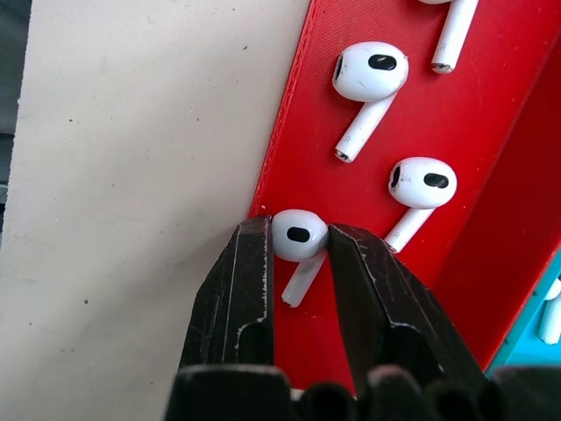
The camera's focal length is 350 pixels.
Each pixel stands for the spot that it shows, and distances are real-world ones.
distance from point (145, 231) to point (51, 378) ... 6.0 cm
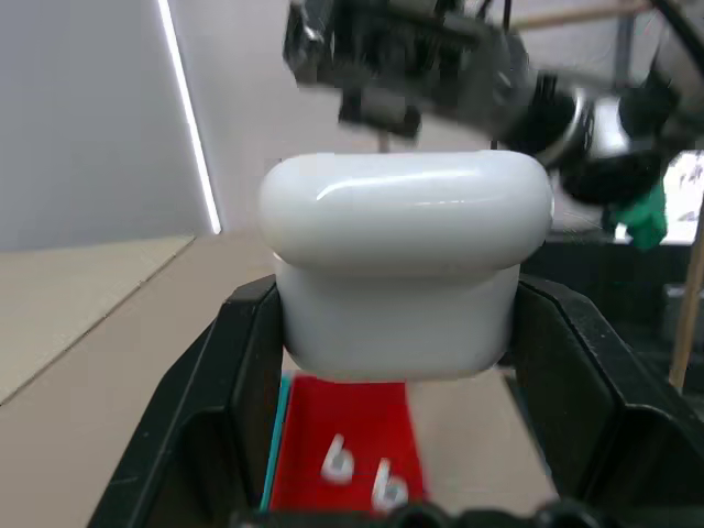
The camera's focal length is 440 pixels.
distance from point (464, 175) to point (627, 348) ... 3.7 cm
